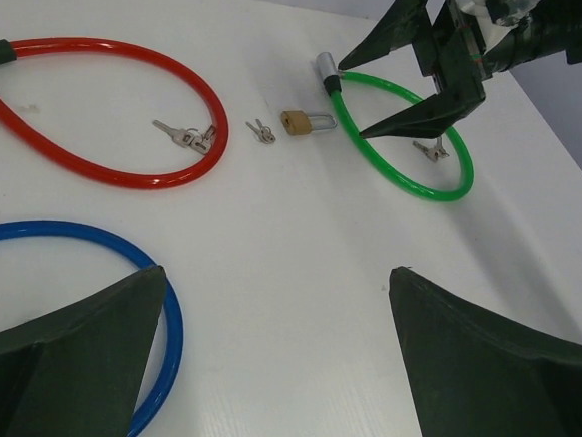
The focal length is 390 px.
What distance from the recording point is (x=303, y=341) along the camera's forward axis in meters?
0.33

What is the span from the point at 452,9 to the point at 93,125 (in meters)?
0.32

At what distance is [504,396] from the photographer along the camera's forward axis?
0.07 meters

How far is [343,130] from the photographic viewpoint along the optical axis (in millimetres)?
482

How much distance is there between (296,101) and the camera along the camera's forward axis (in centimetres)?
47.4

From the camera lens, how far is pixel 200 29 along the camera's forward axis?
0.47 metres

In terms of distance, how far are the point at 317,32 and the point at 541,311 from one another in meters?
0.47

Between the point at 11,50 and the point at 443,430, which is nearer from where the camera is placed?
the point at 443,430

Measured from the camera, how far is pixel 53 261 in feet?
0.91

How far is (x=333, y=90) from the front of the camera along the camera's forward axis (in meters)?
0.50

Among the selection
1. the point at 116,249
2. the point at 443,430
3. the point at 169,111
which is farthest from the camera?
the point at 169,111

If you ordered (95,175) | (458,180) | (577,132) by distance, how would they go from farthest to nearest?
(577,132) > (458,180) > (95,175)

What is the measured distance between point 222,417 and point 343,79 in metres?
0.44

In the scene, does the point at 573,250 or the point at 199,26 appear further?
the point at 573,250

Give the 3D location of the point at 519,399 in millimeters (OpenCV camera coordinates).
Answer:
(41, 32, 69)

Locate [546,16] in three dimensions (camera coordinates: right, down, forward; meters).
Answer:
(0.207, -0.163, 0.318)

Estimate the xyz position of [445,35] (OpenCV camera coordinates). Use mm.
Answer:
(135, -160, 344)

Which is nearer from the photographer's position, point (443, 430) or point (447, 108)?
point (443, 430)

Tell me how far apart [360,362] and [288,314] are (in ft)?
0.25

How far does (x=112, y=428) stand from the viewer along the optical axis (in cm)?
10.3

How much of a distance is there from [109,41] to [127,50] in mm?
18

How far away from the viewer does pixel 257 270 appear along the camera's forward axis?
342 millimetres

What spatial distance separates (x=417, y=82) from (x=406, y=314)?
56.3 centimetres
